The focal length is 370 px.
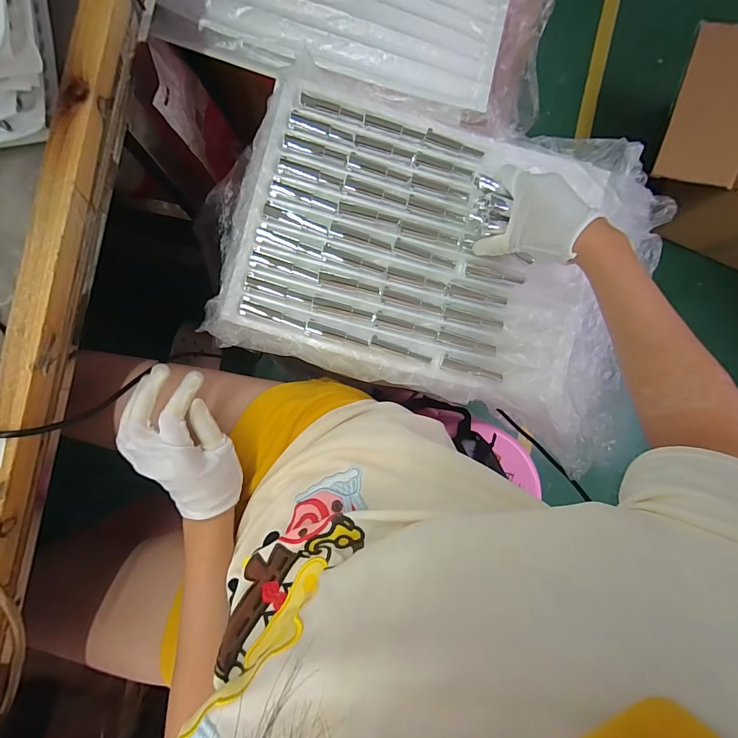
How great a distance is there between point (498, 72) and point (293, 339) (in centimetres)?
45.4

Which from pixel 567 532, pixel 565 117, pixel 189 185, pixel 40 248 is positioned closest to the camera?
pixel 567 532

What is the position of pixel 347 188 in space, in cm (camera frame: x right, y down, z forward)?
(-2.6, -21.9, 44.8)

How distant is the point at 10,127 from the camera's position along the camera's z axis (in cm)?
31.5

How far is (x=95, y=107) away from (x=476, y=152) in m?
0.41

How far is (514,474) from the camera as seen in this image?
0.70m

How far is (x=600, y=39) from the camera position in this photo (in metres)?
1.10

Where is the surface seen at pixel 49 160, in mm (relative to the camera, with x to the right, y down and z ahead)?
(-267, -175, 310)

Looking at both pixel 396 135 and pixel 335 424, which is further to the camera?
pixel 396 135

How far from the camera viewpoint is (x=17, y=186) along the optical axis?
0.34m

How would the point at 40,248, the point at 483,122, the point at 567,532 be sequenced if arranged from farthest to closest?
1. the point at 483,122
2. the point at 40,248
3. the point at 567,532

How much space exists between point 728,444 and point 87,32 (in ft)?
2.10

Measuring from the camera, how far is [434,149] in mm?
469

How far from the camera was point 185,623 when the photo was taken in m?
0.35

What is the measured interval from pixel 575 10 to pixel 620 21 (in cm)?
28.2

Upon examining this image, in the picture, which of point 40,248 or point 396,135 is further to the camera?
point 396,135

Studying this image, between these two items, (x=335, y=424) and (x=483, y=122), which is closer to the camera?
(x=335, y=424)

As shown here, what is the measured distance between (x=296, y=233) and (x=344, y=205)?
0.217 ft

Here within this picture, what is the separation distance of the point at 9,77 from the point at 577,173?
0.57 metres

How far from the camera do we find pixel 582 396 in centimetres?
43.2

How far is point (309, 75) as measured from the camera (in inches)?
17.08

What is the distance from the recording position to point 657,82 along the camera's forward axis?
1.23m

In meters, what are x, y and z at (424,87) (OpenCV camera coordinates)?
(0.073, -0.366, 0.482)
